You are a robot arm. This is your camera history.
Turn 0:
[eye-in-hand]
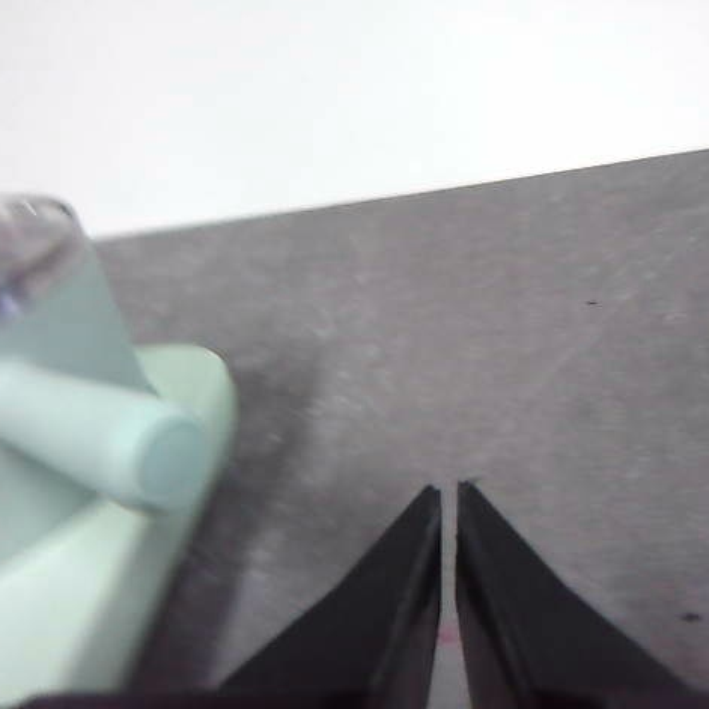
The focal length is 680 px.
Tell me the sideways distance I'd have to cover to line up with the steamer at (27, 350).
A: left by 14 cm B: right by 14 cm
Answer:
A
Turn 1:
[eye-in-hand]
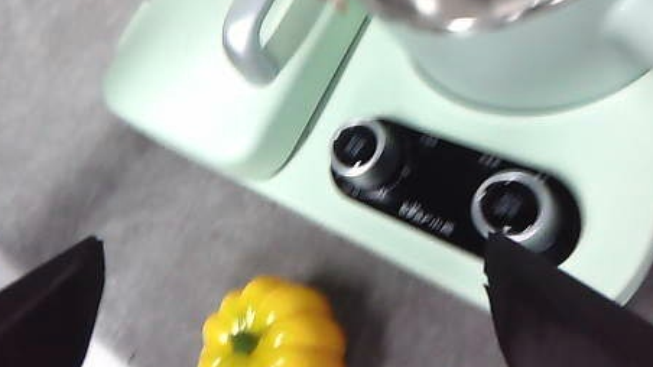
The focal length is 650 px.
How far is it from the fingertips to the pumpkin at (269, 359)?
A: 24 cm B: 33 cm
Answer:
A
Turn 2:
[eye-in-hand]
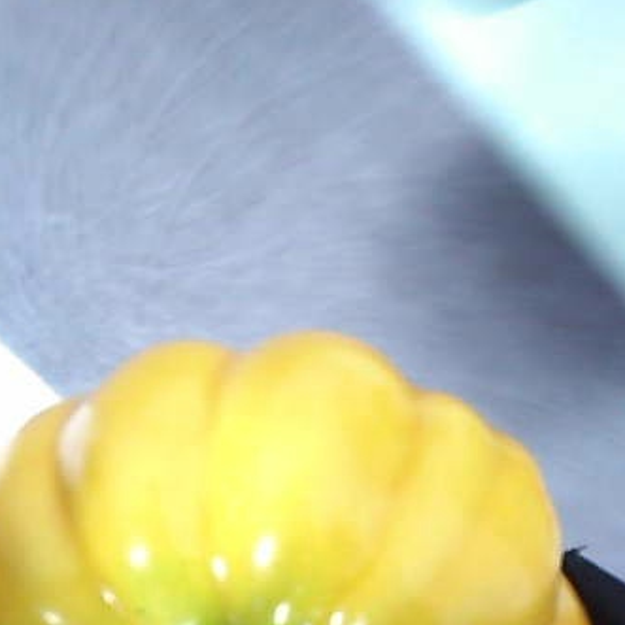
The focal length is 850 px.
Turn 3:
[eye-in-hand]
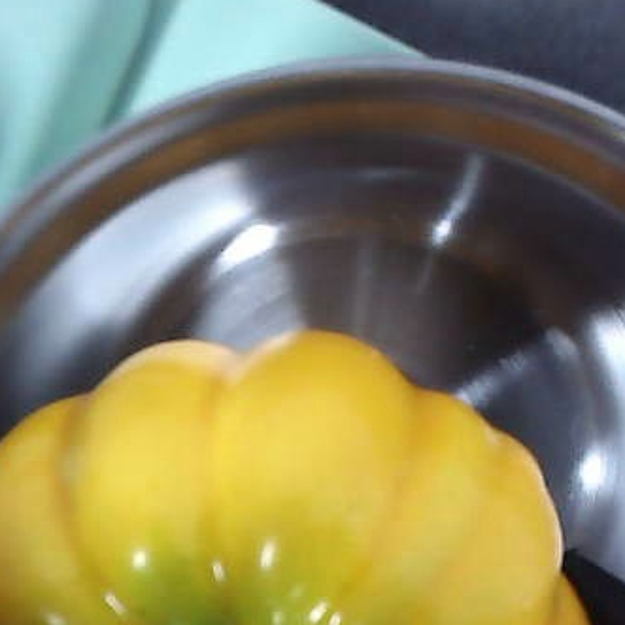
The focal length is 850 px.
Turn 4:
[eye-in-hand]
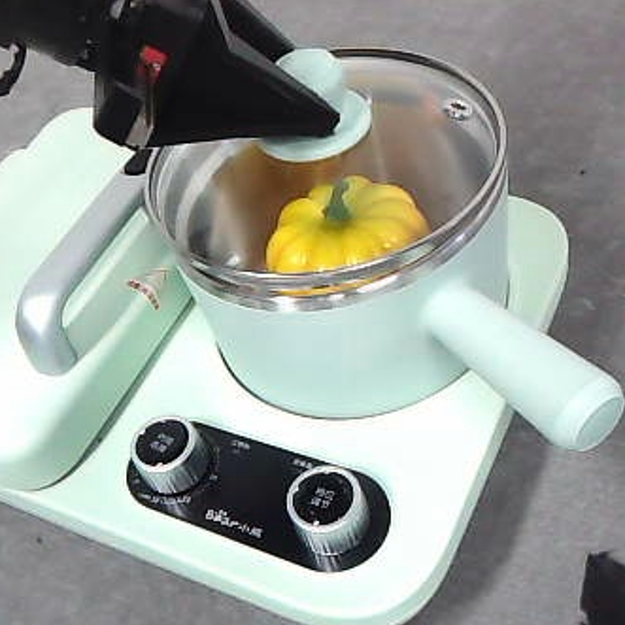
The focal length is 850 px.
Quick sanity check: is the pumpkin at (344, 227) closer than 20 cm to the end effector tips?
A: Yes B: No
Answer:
B
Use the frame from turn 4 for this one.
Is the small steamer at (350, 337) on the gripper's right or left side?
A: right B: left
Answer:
A
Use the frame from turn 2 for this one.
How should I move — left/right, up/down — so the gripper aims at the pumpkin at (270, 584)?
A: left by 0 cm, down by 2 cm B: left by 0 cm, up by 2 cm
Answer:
B
